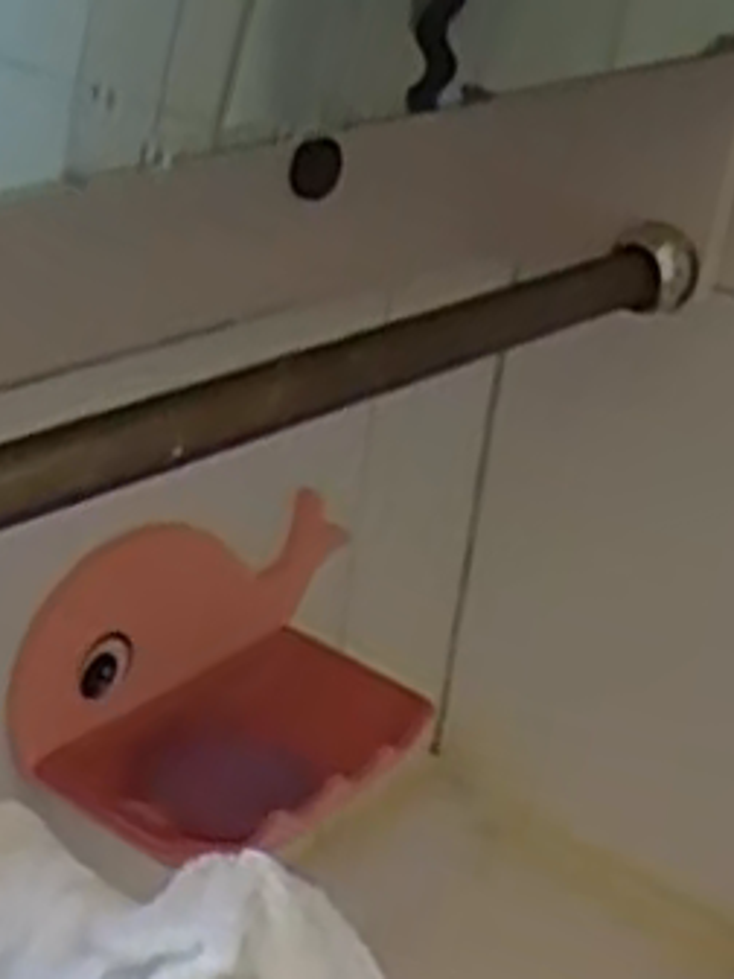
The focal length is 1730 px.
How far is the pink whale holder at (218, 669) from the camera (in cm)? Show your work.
Edge pixels: (7, 705), (348, 536)
Physical size ~ 12.8 cm
Size in pixels = sqrt((348 - 7)**2 + (705 - 536)**2) = 381 px
Distance from the camera = focal length * physical size / size in pixels = 1730 * 12.8 / 381 = 58.1 cm
